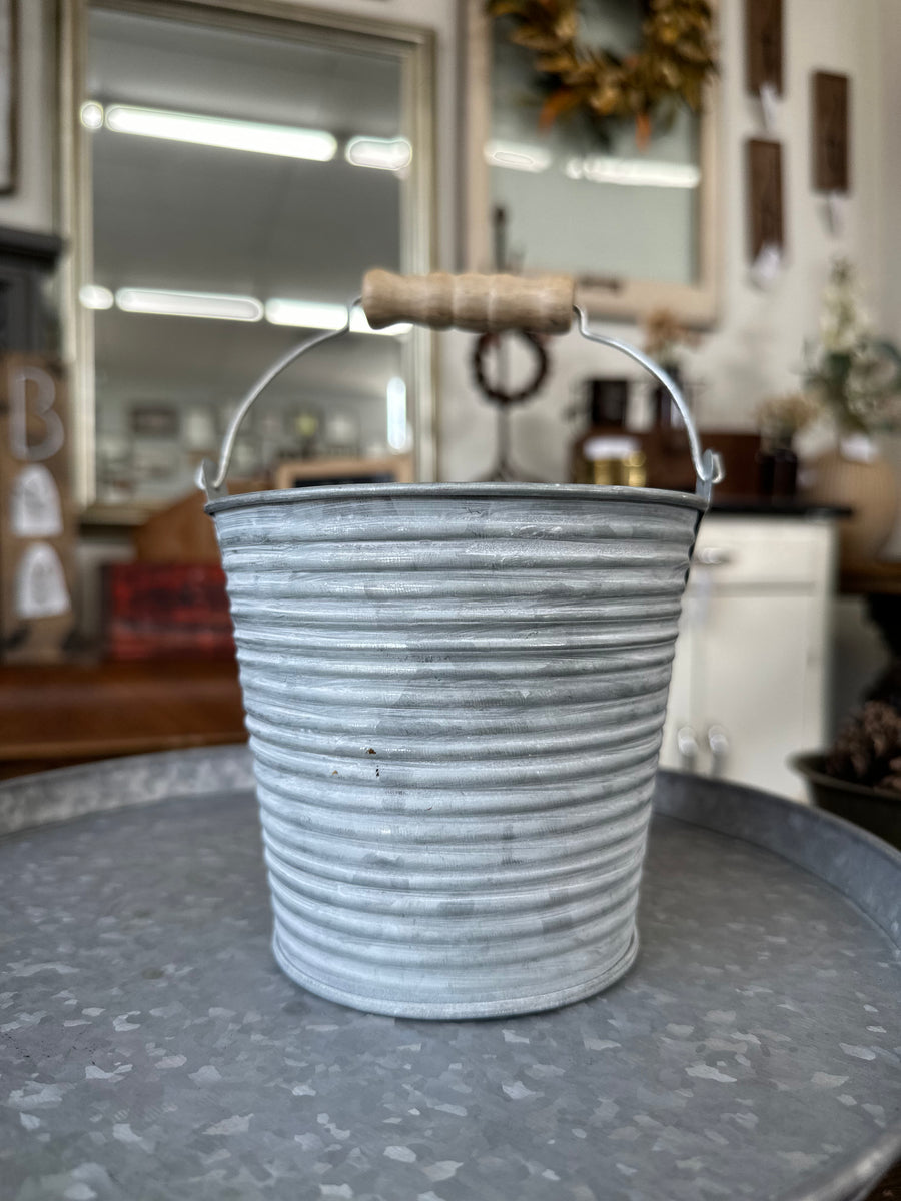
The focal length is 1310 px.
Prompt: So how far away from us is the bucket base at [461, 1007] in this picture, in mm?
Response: 412 mm

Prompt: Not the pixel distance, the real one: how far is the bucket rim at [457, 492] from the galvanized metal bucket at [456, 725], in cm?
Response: 7.1 cm

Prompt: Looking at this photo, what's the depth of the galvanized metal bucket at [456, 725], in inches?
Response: 15.6 in

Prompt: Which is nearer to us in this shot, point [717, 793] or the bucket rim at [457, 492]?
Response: the bucket rim at [457, 492]

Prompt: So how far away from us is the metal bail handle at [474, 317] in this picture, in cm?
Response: 46.6 cm

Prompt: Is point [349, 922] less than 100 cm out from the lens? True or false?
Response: true

